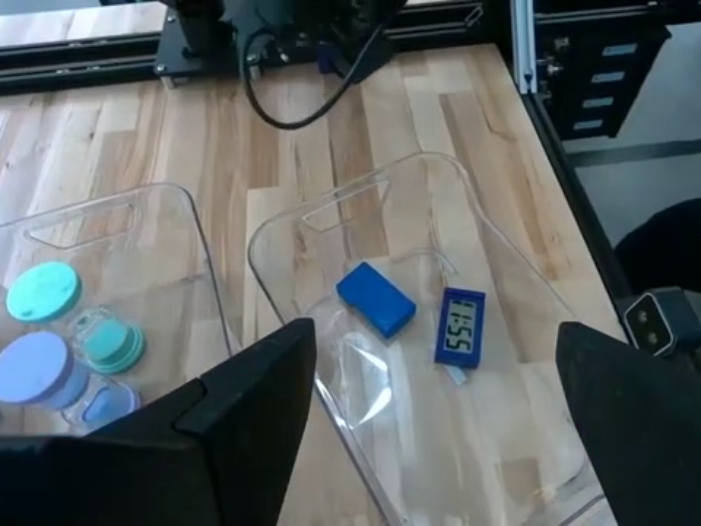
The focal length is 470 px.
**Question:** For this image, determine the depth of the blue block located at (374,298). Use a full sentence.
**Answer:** Relative to the camera, the blue block located at (374,298) sits at a depth of 39.2 centimeters.

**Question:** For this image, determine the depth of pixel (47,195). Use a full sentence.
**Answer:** Relative to the camera, pixel (47,195) sits at a depth of 52.1 centimeters.

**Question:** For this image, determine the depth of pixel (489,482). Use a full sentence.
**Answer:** Relative to the camera, pixel (489,482) sits at a depth of 32.2 centimeters.

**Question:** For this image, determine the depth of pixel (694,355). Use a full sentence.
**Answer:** Relative to the camera, pixel (694,355) sits at a depth of 31.4 centimeters.

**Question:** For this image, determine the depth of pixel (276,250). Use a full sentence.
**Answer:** Relative to the camera, pixel (276,250) sits at a depth of 45.5 centimeters.

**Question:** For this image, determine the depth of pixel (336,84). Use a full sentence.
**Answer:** Relative to the camera, pixel (336,84) sits at a depth of 58.3 centimeters.

